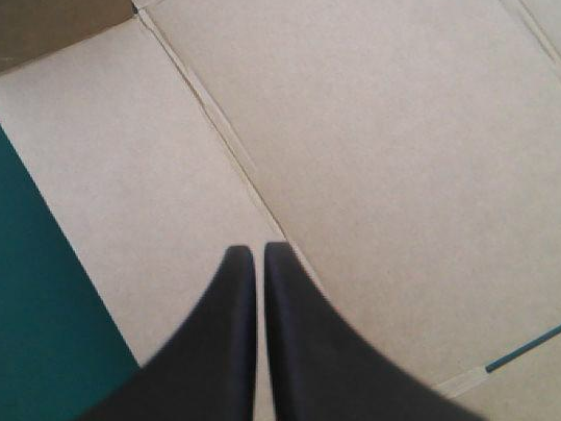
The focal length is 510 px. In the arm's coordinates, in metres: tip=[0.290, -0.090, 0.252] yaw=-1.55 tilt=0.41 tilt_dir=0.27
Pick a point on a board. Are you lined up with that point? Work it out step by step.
Board: pixel (391, 131)
Going straight down, the gripper lands at: (288, 211)
Gap right in the image ≈ 0.060 m
Gap up in the image ≈ 0.044 m
Image right, in the arm's axes = (cos(yaw), sin(yaw)) = (cos(-1.55), sin(-1.55)) = (0.021, -1.000)
Image up, in the arm's axes = (-sin(yaw), cos(yaw)) = (1.000, 0.021)
Move = gap right × image right + gap up × image up = 0.060 × (0.021, -1.000) + 0.044 × (1.000, 0.021) = (0.045, -0.059) m
Goal = tip + move = (0.290, -0.090) + (0.045, -0.059) = (0.335, -0.149) m
Length of the move = √(0.045² + (-0.059)²) = 0.074 m
Lined up (within 0.02 m)? 0.074 ≥ 0.02, so no
